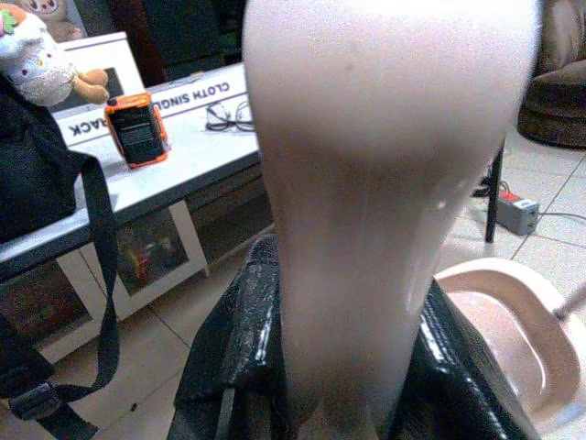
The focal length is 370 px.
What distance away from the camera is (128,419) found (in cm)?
90.6

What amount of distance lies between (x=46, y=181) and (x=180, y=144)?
0.23 meters

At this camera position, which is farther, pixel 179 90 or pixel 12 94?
pixel 179 90

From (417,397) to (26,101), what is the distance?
46.9 centimetres

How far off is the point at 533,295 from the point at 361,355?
0.63 metres

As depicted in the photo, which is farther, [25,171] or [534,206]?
[534,206]

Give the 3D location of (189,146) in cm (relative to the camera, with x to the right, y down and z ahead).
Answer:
(-16.2, -11.2, 56.7)

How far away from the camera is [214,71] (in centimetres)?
83.6

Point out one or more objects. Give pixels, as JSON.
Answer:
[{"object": "broom handle", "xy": [366, 183]}]

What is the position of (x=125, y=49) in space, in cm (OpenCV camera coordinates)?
(-46.3, -46.4, 100.4)

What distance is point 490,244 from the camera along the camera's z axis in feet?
4.21

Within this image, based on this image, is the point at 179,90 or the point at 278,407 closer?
the point at 278,407

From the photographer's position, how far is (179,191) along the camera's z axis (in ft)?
1.46

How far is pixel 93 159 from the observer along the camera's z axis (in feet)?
1.30

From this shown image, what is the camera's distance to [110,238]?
1.292ft

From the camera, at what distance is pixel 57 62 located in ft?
1.28

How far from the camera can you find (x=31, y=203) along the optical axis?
0.38 meters

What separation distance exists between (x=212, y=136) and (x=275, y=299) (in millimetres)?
564
